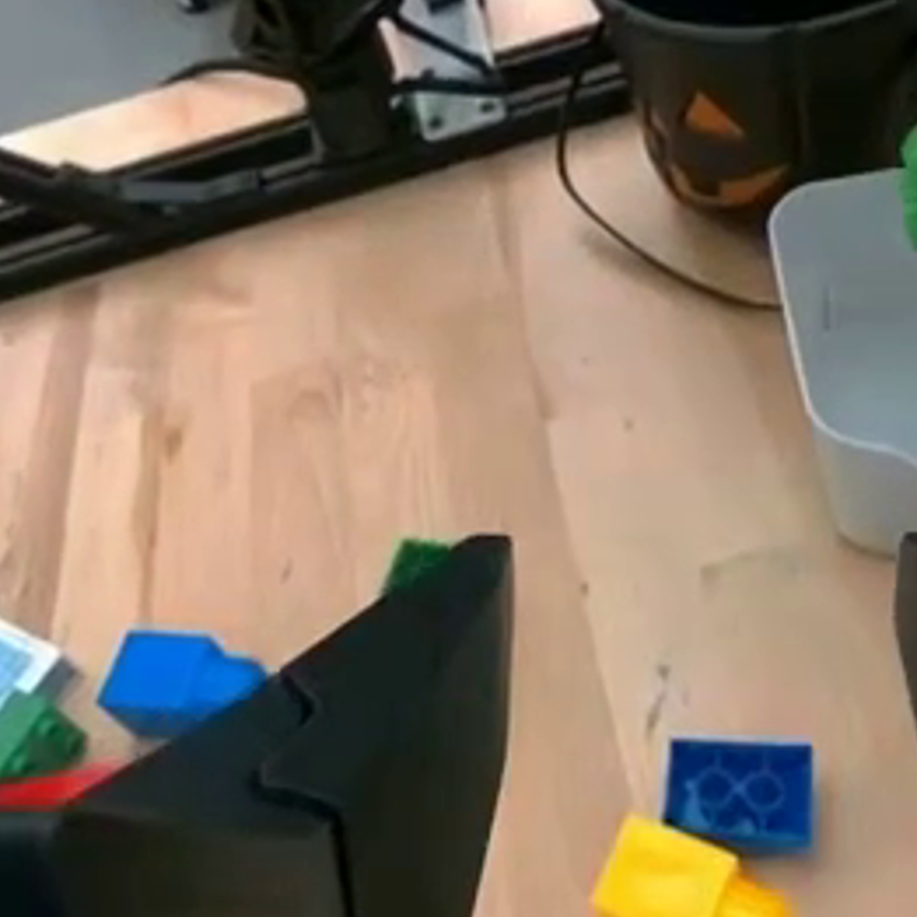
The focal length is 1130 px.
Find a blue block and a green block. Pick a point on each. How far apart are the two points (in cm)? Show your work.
Blue block: pixel (740, 782), depth: about 37.6 cm
Green block: pixel (22, 747), depth: about 42.7 cm
Difference across the image: about 26.6 cm
Depth difference = 42.7 - 37.6 = 5.1 cm
Straight-line distance = sqrt(difference across the image^2 + depth difference^2) = sqrt(26.6^2 + 5.1^2) = 27.1 cm
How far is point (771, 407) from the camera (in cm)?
49.9
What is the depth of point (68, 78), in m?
2.456
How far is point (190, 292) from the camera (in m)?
0.634
